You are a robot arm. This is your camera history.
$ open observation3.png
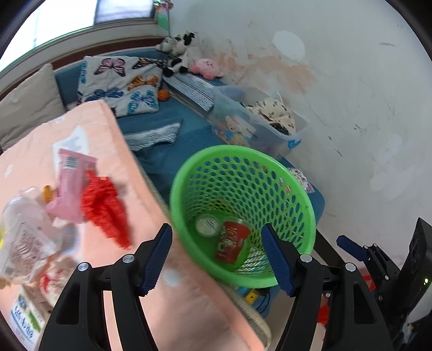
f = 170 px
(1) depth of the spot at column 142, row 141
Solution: Somewhere near 714 millimetres.
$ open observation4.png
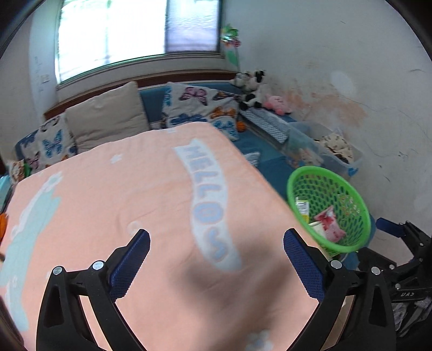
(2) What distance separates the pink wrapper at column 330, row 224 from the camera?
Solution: Somewhere near 401 millimetres.
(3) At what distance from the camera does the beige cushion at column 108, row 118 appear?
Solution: Its depth is about 886 millimetres.
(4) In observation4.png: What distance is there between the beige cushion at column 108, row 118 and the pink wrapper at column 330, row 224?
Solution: Approximately 1295 millimetres.
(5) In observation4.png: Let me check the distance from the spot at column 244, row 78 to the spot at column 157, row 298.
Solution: Close to 1499 millimetres.
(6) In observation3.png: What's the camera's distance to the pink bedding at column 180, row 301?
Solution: About 157 millimetres from the camera.
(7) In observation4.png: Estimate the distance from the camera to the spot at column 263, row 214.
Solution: 307 millimetres.
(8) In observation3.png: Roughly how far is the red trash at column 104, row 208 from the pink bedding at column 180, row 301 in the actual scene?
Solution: I'd say 144 millimetres.
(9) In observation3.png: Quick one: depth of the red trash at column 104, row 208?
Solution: Approximately 168 millimetres.
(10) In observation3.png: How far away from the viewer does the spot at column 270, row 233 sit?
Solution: I'd estimate 100 millimetres.
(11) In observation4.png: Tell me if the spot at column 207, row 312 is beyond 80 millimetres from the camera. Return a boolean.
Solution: true
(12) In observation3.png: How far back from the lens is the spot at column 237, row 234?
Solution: I'd estimate 407 millimetres.
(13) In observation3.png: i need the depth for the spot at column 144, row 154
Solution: Maybe 673 millimetres.
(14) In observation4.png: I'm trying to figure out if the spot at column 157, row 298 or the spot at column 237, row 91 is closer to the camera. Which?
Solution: It looks like the spot at column 157, row 298 is nearer.
